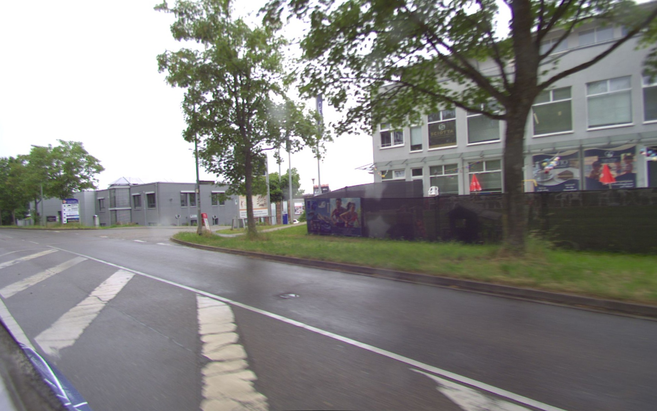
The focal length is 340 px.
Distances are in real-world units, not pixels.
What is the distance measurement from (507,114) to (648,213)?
18.5 feet

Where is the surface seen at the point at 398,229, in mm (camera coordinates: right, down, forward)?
(3123, 1039, 14183)

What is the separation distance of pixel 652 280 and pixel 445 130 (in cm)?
1887

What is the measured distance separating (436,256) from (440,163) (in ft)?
54.5

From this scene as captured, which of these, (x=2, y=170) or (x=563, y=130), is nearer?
(x=563, y=130)

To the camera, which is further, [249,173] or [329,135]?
[249,173]

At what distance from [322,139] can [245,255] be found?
5.69 m

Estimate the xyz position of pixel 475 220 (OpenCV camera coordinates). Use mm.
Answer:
(5417, 548, 12185)

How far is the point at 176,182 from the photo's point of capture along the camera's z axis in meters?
52.8

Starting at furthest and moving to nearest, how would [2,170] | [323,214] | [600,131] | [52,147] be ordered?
[2,170] > [52,147] > [600,131] > [323,214]

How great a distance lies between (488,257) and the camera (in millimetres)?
7308

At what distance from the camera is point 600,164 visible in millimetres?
18123

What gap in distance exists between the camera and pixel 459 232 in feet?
41.0

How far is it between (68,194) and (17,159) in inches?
818

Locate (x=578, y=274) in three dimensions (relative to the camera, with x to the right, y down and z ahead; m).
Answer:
(4.20, 1.12, 5.61)

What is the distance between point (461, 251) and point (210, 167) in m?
9.64

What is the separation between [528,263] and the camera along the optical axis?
22.0ft

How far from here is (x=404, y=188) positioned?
23207mm

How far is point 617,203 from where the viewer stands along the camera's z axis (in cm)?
970

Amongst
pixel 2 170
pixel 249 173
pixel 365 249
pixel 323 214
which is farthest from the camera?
pixel 2 170

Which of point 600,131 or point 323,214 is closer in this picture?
point 323,214

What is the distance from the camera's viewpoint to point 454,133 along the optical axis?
73.7 ft

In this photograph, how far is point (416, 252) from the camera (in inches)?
321
